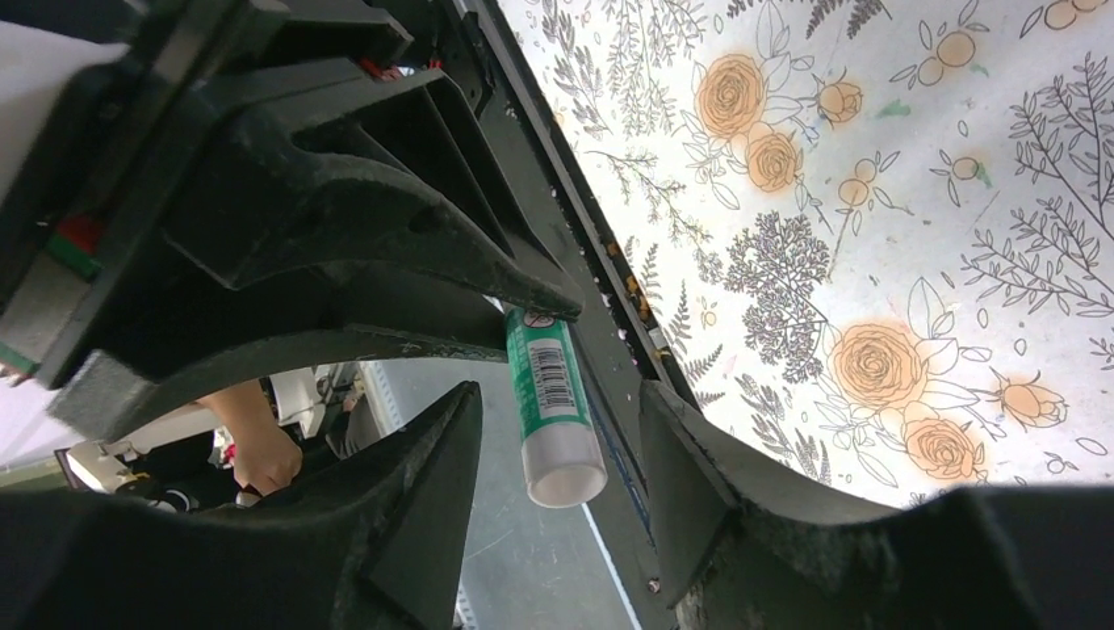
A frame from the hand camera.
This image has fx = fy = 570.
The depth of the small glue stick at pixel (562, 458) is 5.3 in.
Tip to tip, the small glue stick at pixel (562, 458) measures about 2.1 in.
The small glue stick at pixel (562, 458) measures 0.7 in across.
